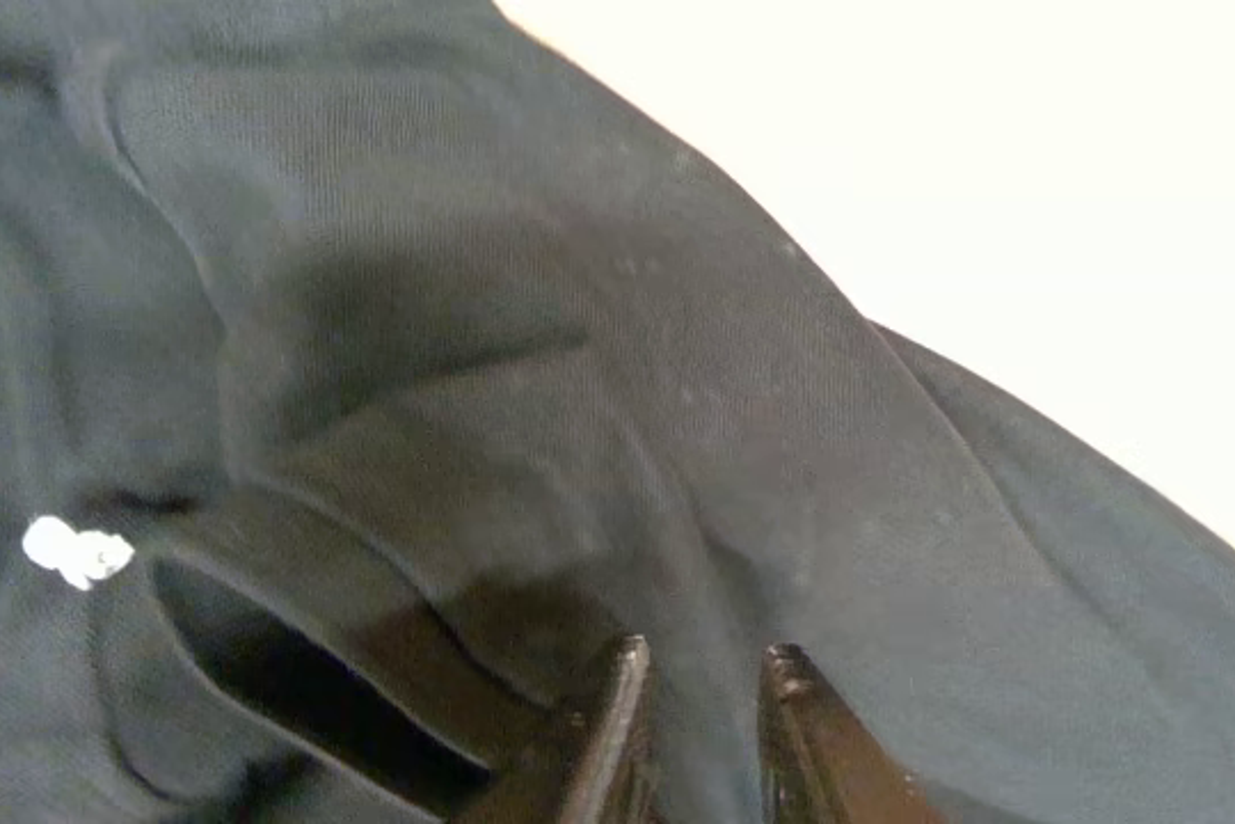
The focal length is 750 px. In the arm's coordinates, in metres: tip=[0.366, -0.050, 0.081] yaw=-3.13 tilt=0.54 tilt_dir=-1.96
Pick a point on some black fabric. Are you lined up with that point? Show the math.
Black fabric: at (481, 413)
Going straight down, the gripper lands at: (630, 578)
Offset right in the picture ≈ -0.033 m
Offset up in the picture ≈ 0.035 m
Picture right, in the arm's axes = (cos(yaw), sin(yaw)) = (cos(-3.13), sin(-3.13)) = (-1.000, -0.012)
Picture up, in the arm's axes = (-sin(yaw), cos(yaw)) = (0.012, -1.000)
Move = offset right × picture right + offset up × picture up = -0.033 × (-1.000, -0.012) + 0.035 × (0.012, -1.000) = (0.033, -0.035) m
New position = tip + move = (0.366, -0.050) + (0.033, -0.035) = (0.399, -0.085) m
Length of the move = √(0.033² + (-0.035)²) = 0.048 m
Lined up (within 0.02 m)? 0.048 ≥ 0.02, so no
